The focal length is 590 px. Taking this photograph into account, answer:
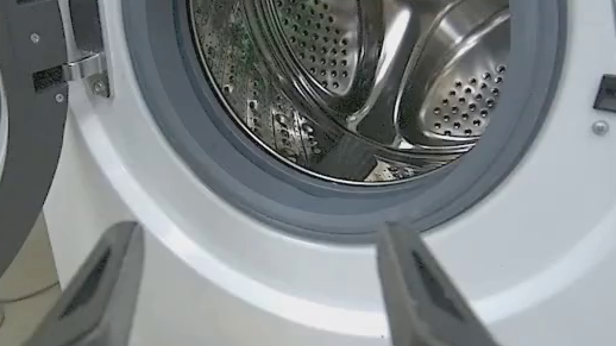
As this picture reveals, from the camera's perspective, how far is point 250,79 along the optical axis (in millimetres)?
795

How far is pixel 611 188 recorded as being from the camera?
37.7 centimetres

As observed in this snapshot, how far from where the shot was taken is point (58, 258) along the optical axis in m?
0.648

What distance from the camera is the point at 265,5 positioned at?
835 millimetres

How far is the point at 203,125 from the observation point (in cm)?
53.6

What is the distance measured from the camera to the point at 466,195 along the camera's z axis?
16.52 inches

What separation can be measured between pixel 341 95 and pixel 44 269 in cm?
55.9

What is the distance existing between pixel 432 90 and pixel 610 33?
1.464 ft

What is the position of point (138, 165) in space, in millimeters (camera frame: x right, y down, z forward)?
(-163, -7, 550)

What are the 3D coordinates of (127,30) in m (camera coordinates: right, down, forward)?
(-0.152, -0.120, 0.486)

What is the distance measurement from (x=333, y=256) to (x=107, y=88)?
0.254 metres

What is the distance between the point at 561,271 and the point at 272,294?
9.65 inches

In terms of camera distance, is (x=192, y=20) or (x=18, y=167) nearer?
(x=18, y=167)

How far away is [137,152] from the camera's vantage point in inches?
21.39

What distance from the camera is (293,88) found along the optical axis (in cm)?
85.4

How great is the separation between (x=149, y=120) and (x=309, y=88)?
37.3 cm

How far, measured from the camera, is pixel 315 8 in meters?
0.811

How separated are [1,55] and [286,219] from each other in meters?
0.261

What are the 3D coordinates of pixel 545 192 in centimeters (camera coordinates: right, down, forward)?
(15.5, 1.3, 39.7)
